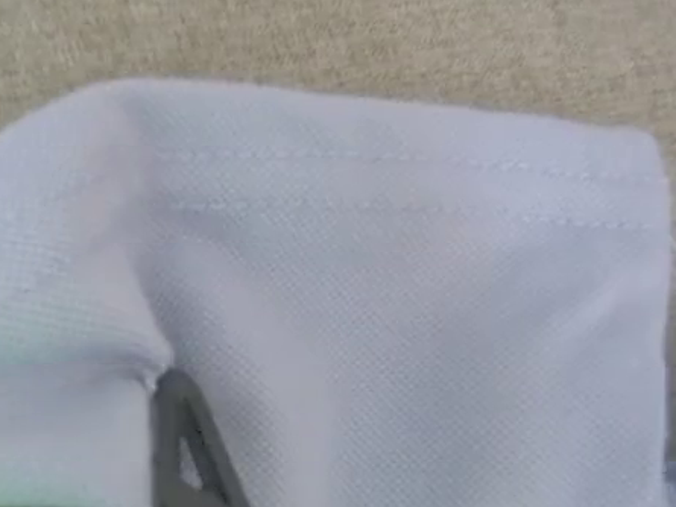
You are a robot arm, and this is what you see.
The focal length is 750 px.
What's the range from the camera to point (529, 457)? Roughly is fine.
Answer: Estimated at 14 cm.
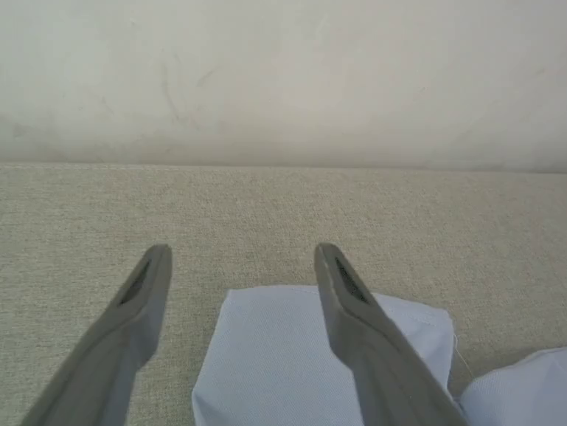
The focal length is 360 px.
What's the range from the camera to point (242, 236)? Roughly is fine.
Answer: Estimated at 27 cm.
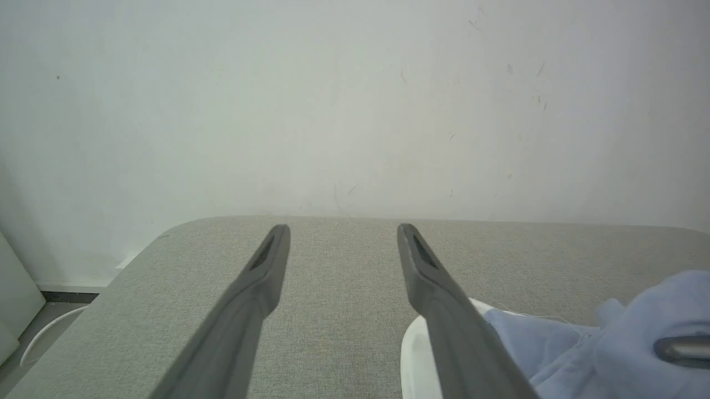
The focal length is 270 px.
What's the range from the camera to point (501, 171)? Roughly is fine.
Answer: Estimated at 61 cm.
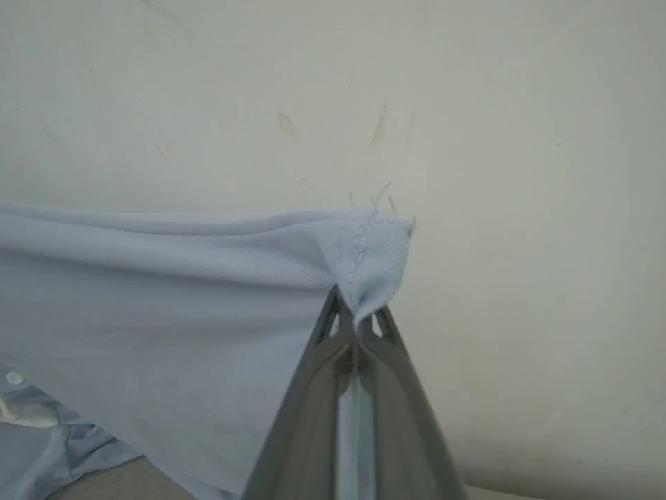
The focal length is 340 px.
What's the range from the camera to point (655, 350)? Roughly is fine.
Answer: Estimated at 28 cm.
